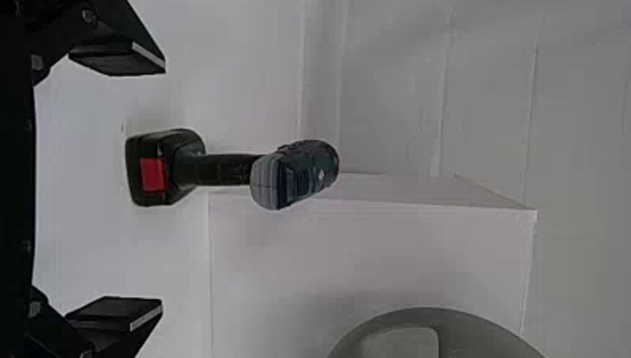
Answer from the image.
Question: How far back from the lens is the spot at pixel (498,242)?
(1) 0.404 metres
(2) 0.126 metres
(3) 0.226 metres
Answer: (1) 0.404 metres

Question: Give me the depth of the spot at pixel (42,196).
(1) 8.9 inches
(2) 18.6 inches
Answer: (1) 8.9 inches

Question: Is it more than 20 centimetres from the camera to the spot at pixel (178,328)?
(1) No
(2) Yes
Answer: (2) Yes

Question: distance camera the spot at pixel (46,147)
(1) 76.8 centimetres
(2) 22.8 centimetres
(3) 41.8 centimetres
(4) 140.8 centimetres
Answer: (2) 22.8 centimetres

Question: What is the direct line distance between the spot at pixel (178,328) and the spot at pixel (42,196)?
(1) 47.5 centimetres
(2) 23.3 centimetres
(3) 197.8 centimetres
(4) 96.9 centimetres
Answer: (2) 23.3 centimetres

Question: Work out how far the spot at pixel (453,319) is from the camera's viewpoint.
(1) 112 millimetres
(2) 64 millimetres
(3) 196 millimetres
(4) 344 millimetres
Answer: (4) 344 millimetres

